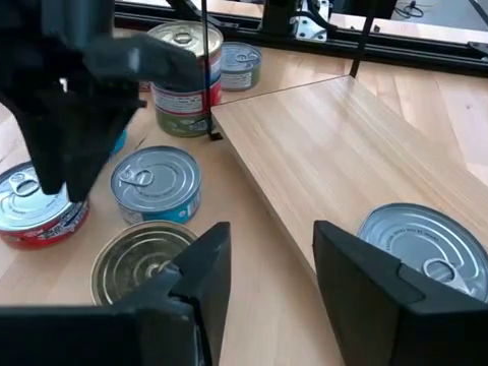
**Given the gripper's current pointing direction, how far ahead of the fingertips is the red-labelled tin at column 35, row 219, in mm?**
That'd be 157 mm.

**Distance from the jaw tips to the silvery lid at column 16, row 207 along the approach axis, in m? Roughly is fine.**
Something like 0.17 m.

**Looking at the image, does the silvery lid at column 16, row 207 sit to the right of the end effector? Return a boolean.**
false

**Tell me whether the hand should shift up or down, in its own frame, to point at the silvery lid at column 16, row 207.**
In the gripper frame, pointing straight at the silvery lid at column 16, row 207 requires the gripper to move down.

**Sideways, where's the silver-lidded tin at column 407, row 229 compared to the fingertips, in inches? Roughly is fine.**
For the silver-lidded tin at column 407, row 229: 4 in to the right.

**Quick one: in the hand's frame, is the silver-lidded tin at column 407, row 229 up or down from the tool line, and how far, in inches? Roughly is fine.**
The TCP, moving up or down in the gripper's frame to center on the silver-lidded tin at column 407, row 229, needs to go 2 in down.

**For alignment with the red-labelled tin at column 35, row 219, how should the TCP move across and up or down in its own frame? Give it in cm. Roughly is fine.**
The alignment correction needed for the red-labelled tin at column 35, row 219 in the gripper frame is 18 cm to the left and 7 cm down.

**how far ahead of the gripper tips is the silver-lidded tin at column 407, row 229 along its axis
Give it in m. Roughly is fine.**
I'd say 0.11 m.

